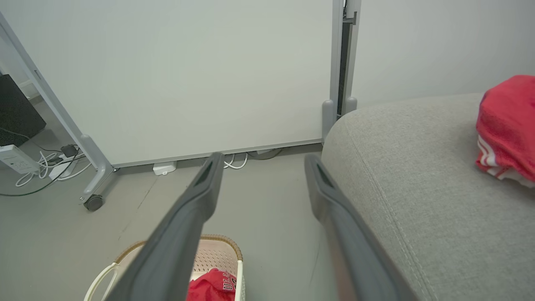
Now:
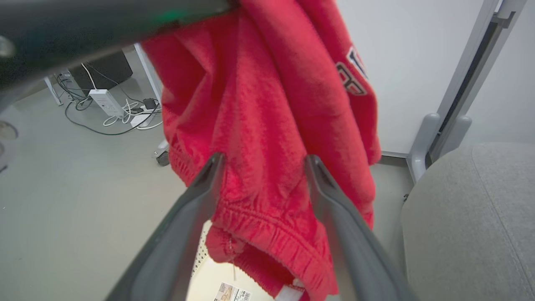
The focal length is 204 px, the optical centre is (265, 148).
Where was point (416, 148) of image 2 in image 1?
[325, 131]
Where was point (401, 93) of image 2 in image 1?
[298, 89]
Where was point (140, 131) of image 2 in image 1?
[62, 182]
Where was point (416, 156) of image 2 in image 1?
[325, 138]
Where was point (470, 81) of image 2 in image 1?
[344, 69]
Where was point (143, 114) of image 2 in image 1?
[63, 163]
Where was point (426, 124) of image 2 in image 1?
[325, 110]
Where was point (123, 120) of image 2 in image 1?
[40, 175]
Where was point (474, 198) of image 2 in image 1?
[345, 150]
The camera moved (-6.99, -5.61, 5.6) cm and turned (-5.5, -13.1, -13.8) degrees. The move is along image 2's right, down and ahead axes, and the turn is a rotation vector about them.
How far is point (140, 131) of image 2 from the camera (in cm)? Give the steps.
Match in image 1: (62, 182)
Lens distortion: too large to triangulate
Depth ≈ 111.4 cm
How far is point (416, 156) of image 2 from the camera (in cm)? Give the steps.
Match in image 1: (325, 138)
Lens distortion: small
With the camera's turn undone = (325, 138) rotated by (5.5, 13.1, 13.8) degrees = (384, 139)
Disparity in x = 384 − 416 = -32 px
Pixels from centre = 384 − 265 = 119 px
Depth = (focal length × move right − pixels from centre × move ahead) ÷ disparity = (204 × (-6.99) − 119 × 5.6) ÷ (-32) = (-1425.96 − 666.4) ÷ (-32) = -2092.36 ÷ (-32) = 65.4 cm
